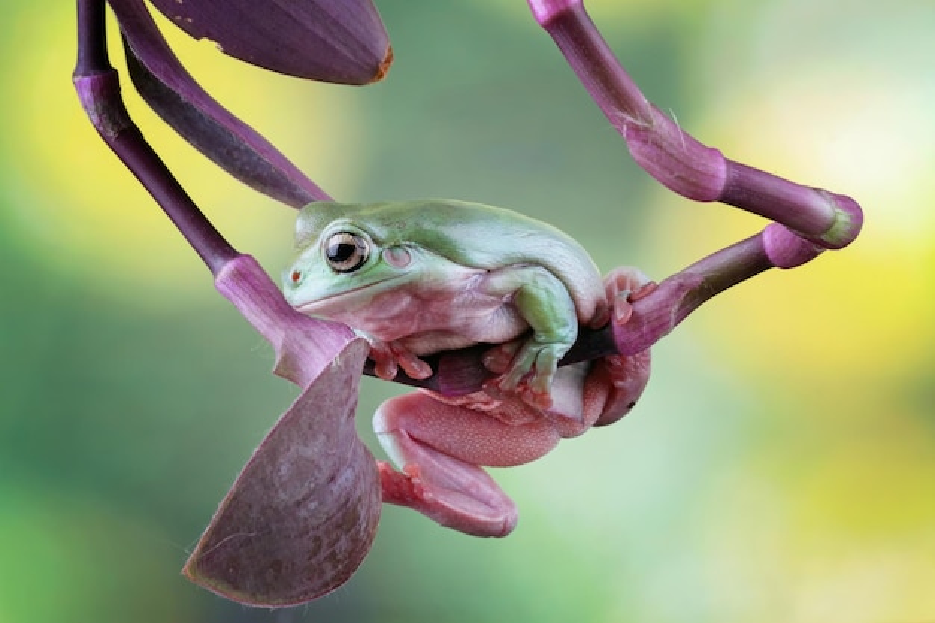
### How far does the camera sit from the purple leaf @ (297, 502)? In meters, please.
About 0.208 meters from the camera.

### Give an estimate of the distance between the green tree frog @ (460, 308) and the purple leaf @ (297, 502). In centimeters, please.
Close to 6.6 centimeters.

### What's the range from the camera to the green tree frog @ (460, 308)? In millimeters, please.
Close to 263 millimeters.

